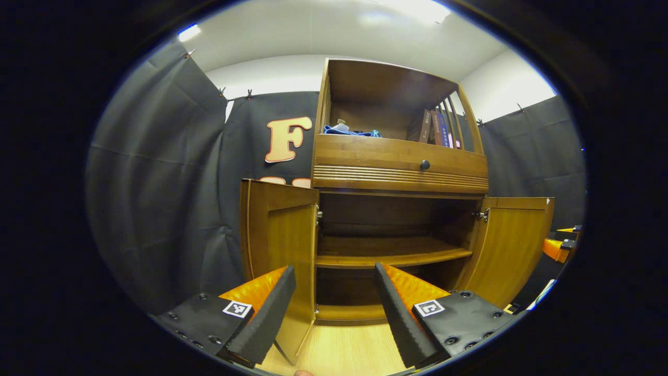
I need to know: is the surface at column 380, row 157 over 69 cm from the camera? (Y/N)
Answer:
N
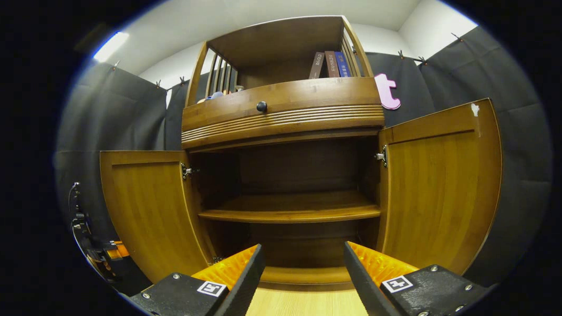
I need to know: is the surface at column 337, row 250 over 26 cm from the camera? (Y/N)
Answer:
Y
